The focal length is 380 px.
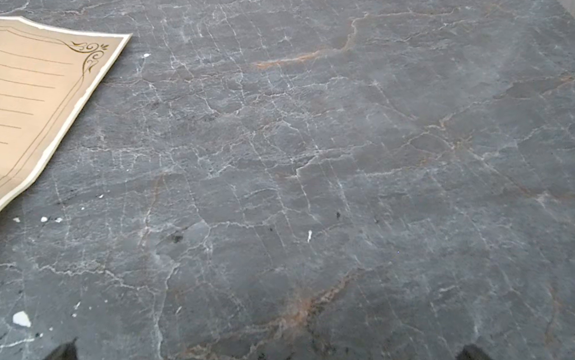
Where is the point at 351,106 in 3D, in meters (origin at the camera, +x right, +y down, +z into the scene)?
(0.043, -0.048, 0.258)

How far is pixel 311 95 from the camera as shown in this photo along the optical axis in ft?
0.853

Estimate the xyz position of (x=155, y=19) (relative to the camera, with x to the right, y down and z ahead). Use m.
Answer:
(-0.109, -0.124, 0.295)

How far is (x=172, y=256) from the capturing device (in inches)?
7.33

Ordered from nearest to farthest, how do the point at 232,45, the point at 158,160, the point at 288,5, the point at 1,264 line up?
the point at 1,264, the point at 158,160, the point at 232,45, the point at 288,5

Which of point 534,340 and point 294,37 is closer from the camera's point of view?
point 534,340

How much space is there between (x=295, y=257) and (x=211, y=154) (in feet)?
0.254

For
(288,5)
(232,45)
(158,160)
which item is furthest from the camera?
(288,5)

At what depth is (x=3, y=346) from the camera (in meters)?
0.158

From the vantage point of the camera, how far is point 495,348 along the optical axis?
0.178 meters

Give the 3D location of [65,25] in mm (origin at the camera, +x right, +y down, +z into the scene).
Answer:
(-176, -115, 282)

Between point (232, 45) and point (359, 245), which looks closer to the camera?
point (359, 245)

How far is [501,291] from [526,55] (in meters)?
0.207

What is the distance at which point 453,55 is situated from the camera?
0.301 m

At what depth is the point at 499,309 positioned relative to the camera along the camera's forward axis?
0.188 m

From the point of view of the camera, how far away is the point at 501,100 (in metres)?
0.274

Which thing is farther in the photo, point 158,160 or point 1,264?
point 158,160

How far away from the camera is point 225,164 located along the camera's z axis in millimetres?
220

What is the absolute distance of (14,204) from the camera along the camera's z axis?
19.4cm

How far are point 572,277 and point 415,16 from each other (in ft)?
0.733

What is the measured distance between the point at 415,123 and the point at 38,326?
0.233 metres

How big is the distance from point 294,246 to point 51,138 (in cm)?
15.5

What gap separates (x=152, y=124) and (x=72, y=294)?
0.102 metres
